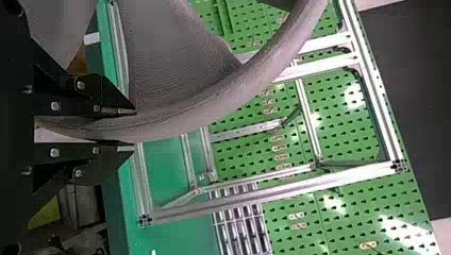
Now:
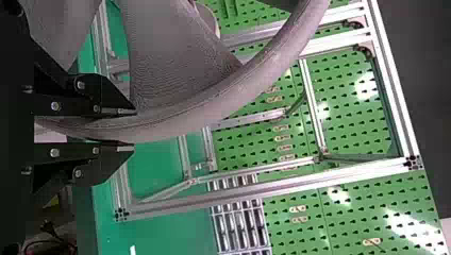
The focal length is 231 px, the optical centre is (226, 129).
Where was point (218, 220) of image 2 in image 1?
[221, 229]
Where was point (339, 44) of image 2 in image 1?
[330, 65]
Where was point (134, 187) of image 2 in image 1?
[154, 196]
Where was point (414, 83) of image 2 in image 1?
[399, 93]
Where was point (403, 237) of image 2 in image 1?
[397, 239]
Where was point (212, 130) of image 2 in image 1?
[211, 141]
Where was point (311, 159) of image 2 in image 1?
[307, 167]
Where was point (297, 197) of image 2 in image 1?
[295, 204]
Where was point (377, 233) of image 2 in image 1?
[372, 236]
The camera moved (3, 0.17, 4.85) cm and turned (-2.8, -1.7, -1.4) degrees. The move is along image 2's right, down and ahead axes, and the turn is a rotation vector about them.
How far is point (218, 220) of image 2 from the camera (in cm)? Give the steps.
Same point in image 1: (221, 229)
Lens distortion: small
Corrected for the turn = (221, 229) rotated by (2.8, 1.7, 1.4) degrees = (226, 216)
Parallax in x = 226 - 218 = 8 px, too small to triangulate
Depth by eye ≈ 98.8 cm
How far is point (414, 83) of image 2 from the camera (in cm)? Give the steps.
Same point in image 1: (399, 93)
Lens distortion: small
Corrected for the turn = (399, 93) rotated by (2.8, 1.7, 1.4) degrees = (413, 85)
Parallax in y = 85 - 83 = 2 px, too small to triangulate
Depth by eye ≈ 115.9 cm
